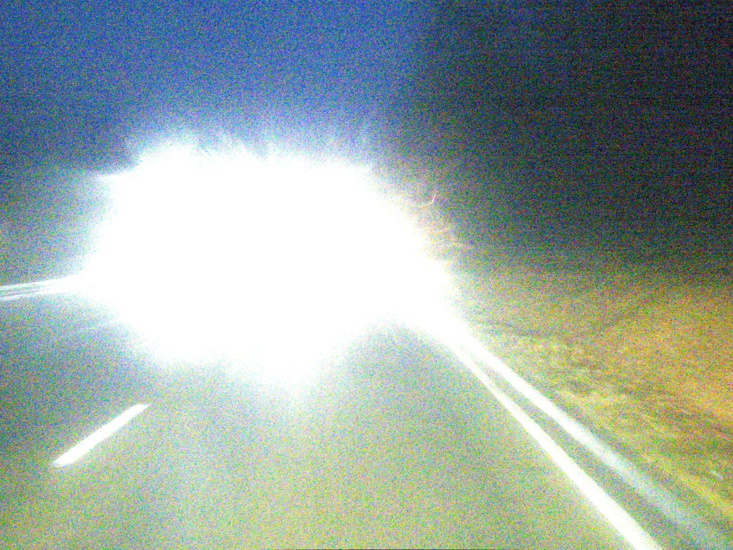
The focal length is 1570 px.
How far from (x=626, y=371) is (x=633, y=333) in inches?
141

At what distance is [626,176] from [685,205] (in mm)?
8170

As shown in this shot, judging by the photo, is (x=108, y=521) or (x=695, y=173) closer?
(x=108, y=521)

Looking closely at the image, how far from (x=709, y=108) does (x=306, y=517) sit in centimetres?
2031

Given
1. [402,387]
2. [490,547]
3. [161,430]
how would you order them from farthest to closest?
[402,387] → [161,430] → [490,547]

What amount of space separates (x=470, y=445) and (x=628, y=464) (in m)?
1.49

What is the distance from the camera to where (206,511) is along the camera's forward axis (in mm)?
9049

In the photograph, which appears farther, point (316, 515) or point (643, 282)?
point (643, 282)

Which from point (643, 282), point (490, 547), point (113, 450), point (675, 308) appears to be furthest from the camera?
point (643, 282)

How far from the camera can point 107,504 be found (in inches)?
365

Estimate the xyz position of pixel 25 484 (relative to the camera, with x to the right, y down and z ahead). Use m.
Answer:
(-2.16, 1.32, 9.97)

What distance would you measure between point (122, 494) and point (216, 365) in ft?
31.9

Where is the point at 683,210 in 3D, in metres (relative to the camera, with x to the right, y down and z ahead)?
(6.41, -1.30, 31.66)

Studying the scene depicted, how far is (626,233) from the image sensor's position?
122 ft

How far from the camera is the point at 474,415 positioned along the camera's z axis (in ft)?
47.4

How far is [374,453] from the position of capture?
453 inches

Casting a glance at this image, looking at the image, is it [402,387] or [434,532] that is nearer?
[434,532]

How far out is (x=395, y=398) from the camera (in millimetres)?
15870

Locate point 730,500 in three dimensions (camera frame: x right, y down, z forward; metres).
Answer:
(2.06, 1.27, 8.86)

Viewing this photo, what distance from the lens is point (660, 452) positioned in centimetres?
1092

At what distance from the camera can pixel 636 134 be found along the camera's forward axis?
125 ft

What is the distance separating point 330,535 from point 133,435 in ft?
15.8

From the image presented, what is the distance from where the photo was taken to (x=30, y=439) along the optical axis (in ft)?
39.4
